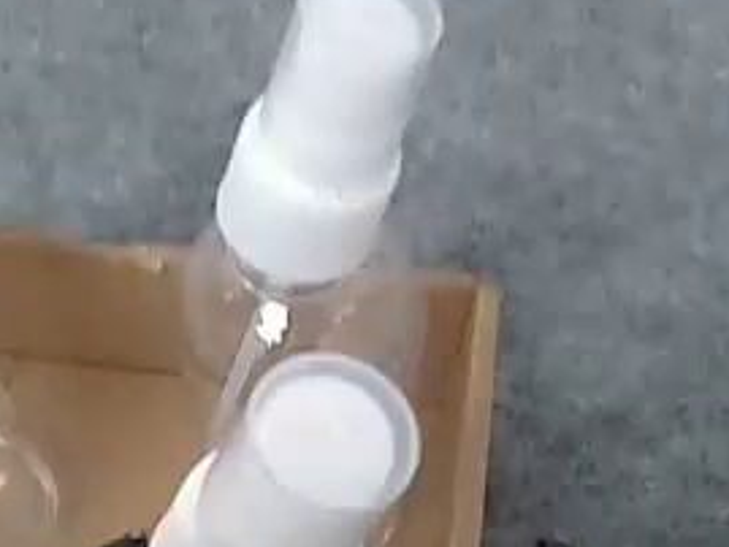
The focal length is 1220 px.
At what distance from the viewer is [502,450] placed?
0.285m

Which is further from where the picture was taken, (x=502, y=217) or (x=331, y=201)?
(x=502, y=217)

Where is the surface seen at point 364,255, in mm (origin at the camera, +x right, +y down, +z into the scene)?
(0, -3, 177)

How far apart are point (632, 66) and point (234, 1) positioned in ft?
0.382

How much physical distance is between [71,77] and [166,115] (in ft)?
0.104

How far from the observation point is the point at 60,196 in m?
0.330

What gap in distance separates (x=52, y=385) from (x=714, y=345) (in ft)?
0.521

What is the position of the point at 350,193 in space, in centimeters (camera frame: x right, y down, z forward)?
(-0.2, -1.1, 16.3)

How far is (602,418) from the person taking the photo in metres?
0.290

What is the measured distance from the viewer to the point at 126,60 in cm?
35.5

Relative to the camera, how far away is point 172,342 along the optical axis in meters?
0.278

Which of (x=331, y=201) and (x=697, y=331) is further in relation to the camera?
(x=697, y=331)

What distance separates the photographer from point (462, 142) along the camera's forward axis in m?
0.336

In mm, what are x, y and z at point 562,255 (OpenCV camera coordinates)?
(50, -4, 316)

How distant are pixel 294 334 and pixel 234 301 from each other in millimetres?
10

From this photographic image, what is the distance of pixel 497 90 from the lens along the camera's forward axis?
34.5cm

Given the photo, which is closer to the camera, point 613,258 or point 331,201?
point 331,201

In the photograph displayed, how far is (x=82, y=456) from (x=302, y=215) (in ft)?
0.451

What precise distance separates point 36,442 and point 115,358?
0.027m

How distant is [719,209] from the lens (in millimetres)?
321

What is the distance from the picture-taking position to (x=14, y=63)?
1.168ft
